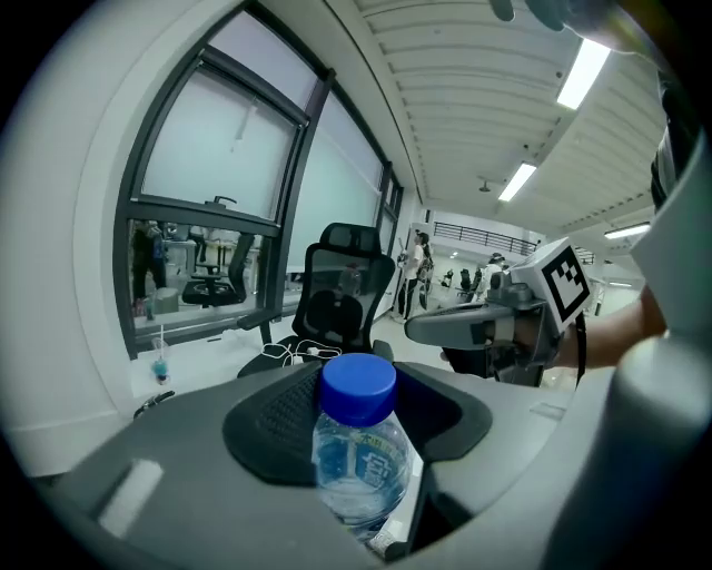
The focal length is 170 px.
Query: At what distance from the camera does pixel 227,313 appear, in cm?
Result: roughly 97.1 cm
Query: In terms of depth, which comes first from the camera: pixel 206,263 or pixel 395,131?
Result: pixel 206,263
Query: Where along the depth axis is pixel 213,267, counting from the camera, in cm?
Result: roughly 81.2 cm
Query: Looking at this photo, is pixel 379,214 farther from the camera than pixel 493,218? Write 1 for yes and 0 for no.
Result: 0
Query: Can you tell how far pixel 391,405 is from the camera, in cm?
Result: roughly 7.2 cm
